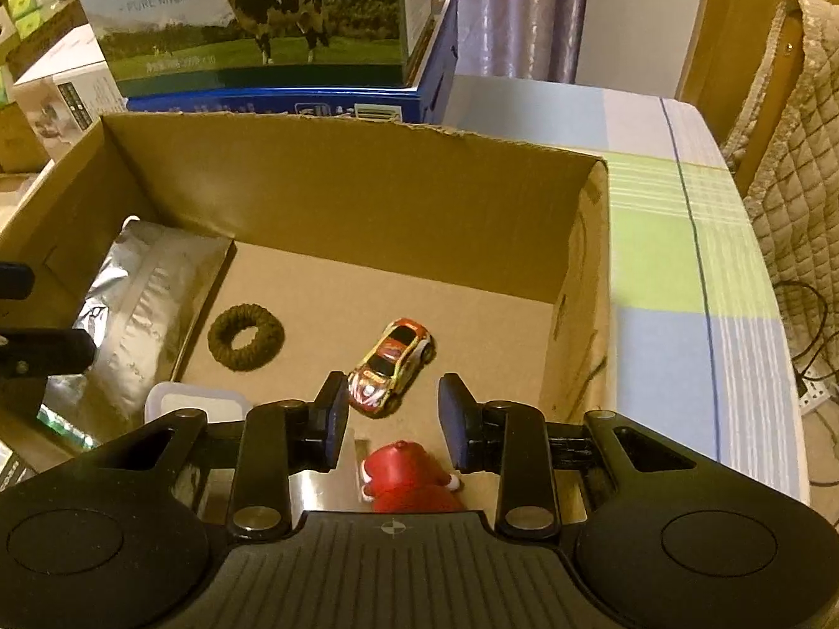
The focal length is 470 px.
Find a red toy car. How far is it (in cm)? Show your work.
Location: (390, 365)
Edges: (358, 411), (421, 325)
Span in pixels = sqrt((421 - 358)**2 + (411 - 325)**2) = 107 px
Real span ~ 6.5 cm
Depth = focal length * real span / span in pixels = 470 * 6.5 / 107 = 28.6 cm
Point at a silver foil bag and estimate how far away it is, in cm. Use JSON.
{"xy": [145, 315], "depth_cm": 28.0}
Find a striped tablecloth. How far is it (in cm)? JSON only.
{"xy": [672, 278], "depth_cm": 30.7}
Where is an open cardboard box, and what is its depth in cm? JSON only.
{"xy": [344, 167], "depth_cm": 25.7}
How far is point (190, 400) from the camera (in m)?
0.238
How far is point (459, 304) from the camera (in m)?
0.310
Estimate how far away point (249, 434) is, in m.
0.083
